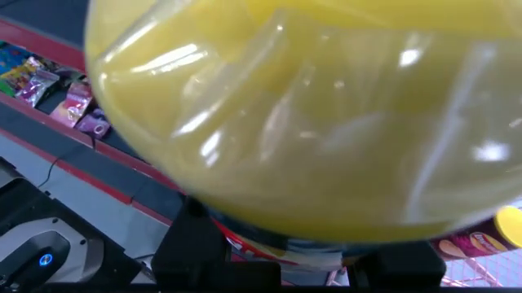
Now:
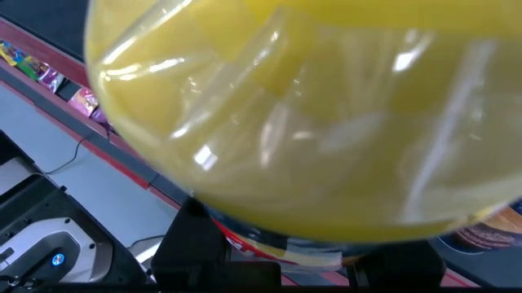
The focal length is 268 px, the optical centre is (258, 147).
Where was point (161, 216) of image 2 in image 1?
[145, 232]
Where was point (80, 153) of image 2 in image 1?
[53, 174]
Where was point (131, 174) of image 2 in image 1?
[112, 190]
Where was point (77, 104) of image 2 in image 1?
[60, 116]
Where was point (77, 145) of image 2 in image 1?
[51, 166]
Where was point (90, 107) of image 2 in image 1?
[74, 118]
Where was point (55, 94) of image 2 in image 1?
[35, 107]
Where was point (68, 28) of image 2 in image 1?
[74, 27]
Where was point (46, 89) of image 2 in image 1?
[25, 103]
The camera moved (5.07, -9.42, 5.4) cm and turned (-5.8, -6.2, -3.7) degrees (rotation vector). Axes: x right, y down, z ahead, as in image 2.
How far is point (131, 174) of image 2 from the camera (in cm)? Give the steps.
In image 1: (112, 190)
Lens distortion: small
Without the rotation = (112, 190) rotated by (5.8, 6.2, 3.7) degrees = (147, 153)
Disparity in y = 153 - 174 = -21 px
Pixels from centre = 153 - 147 = 6 px
Depth = (focal length * move down - pixels from centre * move ahead) / disparity = (268 * (-9.42) - 6 * 5.4) / (-21) = (-2524.56 - 32.4) / (-21) = -2556.96 / (-21) = 121.8 cm
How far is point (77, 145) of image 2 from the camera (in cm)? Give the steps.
In image 1: (51, 166)
Lens distortion: small
Without the rotation = (51, 166) rotated by (5.8, 6.2, 3.7) degrees = (94, 127)
Disparity in y = 127 - 145 = -18 px
Pixels from centre = 127 - 147 = -20 px
Depth = (focal length * move down - pixels from centre * move ahead) / disparity = (268 * (-9.42) - (-20) * 5.4) / (-18) = (-2524.56 - (-108)) / (-18) = -2416.56 / (-18) = 134.3 cm
